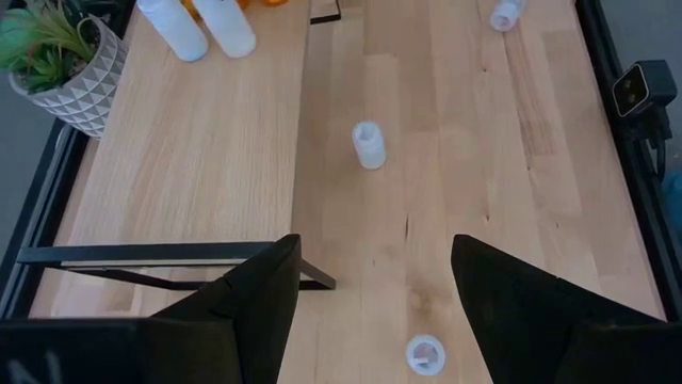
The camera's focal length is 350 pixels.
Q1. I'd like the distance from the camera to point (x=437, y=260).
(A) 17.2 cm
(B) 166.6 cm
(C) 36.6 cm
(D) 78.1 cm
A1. C

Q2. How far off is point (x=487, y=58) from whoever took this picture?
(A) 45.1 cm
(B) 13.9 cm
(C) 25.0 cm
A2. A

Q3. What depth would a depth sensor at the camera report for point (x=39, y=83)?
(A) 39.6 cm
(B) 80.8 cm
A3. A

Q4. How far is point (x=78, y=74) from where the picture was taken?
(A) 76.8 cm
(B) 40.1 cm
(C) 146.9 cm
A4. B

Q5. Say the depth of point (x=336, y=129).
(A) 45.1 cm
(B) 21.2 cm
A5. A

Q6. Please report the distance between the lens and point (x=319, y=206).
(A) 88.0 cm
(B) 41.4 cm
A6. B

